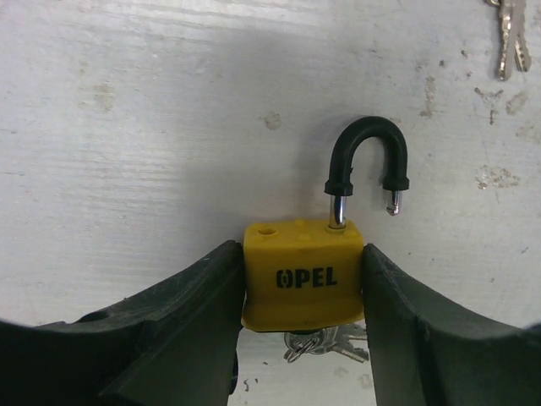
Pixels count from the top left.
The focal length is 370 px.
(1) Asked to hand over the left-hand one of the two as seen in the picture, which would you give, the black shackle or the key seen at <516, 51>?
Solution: the black shackle
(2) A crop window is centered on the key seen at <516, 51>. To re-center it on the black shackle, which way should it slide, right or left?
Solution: left
